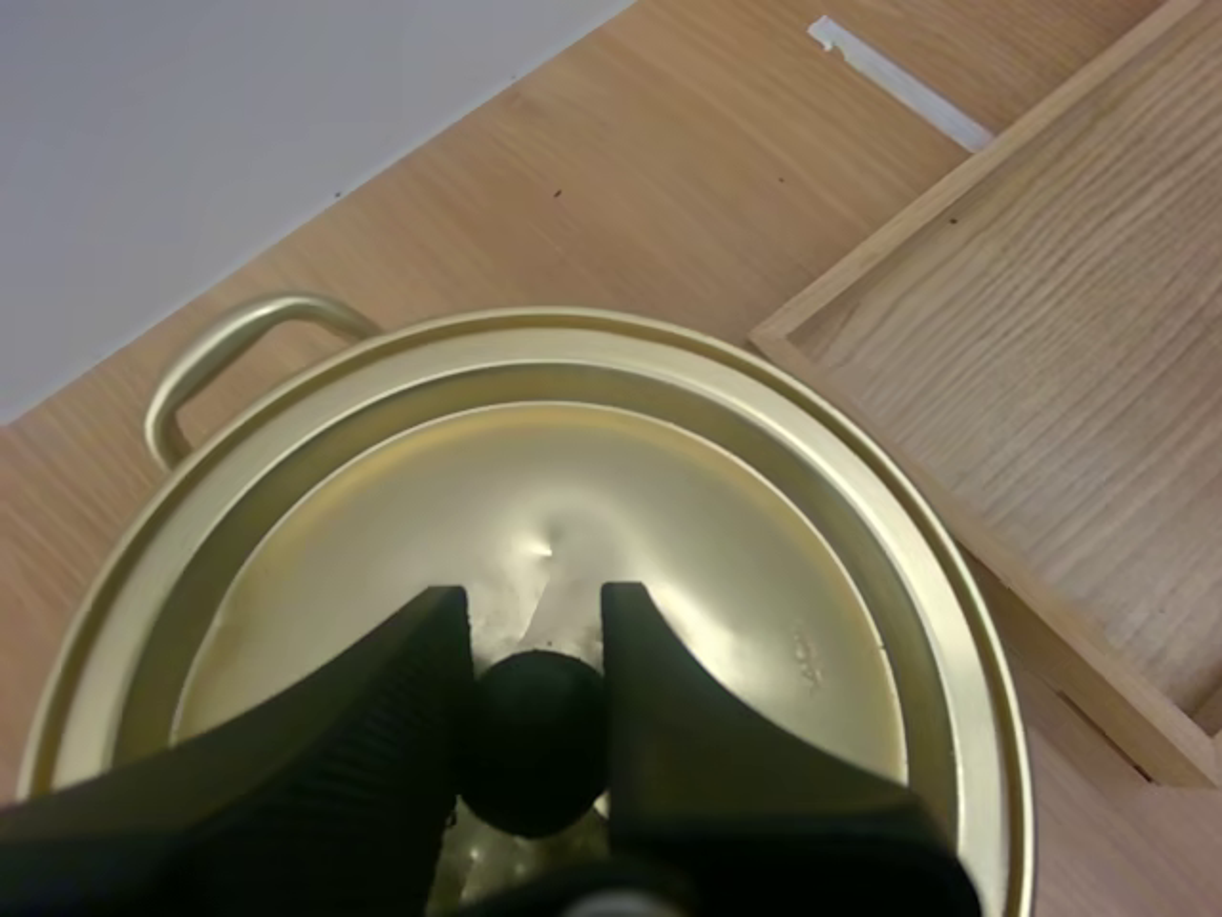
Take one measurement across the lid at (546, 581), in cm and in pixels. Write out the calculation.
Real span ≈ 17.1 cm
Edges: (132, 529), (996, 638)
Apparent span = √((996 - 132)² + (638 - 529)²) = 871 px
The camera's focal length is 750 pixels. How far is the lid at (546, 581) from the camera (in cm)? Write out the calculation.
Distance from the camera = focal length · real span / apparent span = 750 · 17.1 / 871 = 14.7 cm
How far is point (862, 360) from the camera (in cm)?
22.7
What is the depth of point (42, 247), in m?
0.234
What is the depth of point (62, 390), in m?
0.244
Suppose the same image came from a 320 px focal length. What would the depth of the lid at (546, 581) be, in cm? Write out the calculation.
Distance from the camera = focal length · real span / apparent span = 320 · 17.1 / 871 = 6.3 cm
